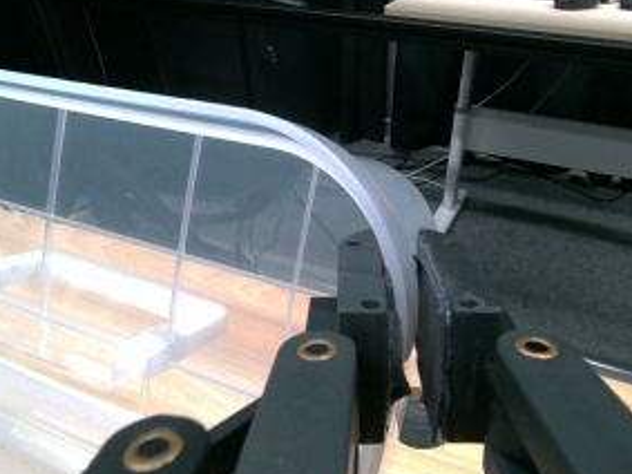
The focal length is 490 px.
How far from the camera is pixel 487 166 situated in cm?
195.9

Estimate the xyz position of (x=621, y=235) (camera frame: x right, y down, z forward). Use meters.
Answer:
(1.039, -0.004, 1.555)

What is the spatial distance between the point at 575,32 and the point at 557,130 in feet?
2.105

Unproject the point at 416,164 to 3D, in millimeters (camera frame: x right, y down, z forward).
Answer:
(420, -301, 1983)

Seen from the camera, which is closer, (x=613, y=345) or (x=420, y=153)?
(x=613, y=345)

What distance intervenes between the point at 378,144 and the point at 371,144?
0.100 feet

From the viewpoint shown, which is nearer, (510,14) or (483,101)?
(510,14)

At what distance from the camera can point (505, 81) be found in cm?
159.9

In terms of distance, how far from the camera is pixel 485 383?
73mm

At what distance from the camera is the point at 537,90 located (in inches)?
62.93

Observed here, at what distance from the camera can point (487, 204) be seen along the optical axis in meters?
1.735

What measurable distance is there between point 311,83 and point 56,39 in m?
0.882

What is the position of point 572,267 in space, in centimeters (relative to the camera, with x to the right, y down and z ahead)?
(80.0, 9.4, 144.1)

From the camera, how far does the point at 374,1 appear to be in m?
1.748

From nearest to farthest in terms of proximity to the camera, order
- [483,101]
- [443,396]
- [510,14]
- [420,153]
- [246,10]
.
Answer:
[443,396] < [510,14] < [246,10] < [483,101] < [420,153]

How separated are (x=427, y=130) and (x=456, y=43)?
1.181 metres

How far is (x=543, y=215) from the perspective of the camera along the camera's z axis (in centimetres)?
166.8

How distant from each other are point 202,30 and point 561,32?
3.307 feet

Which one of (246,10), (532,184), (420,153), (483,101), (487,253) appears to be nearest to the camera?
(246,10)

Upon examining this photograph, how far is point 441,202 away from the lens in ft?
5.685

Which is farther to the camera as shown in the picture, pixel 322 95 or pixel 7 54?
pixel 322 95

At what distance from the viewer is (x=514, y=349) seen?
0.066 m

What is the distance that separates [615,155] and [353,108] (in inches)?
42.26
